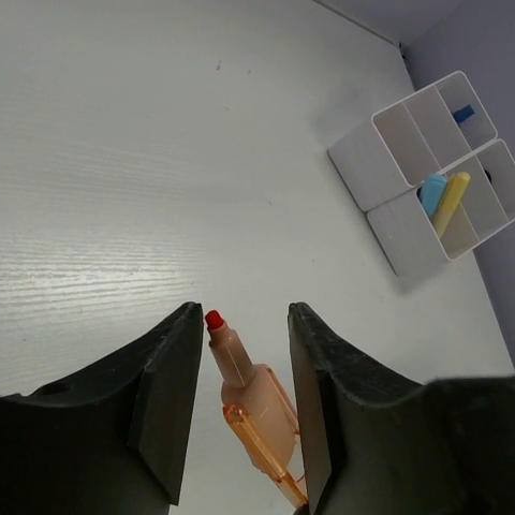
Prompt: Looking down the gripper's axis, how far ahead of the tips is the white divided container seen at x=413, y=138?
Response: Around 13.2in

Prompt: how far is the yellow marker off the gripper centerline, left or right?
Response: 8.6in to the right

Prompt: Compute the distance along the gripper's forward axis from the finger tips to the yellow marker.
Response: Around 10.4in

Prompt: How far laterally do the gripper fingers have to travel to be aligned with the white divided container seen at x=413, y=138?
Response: 7.2in to the right

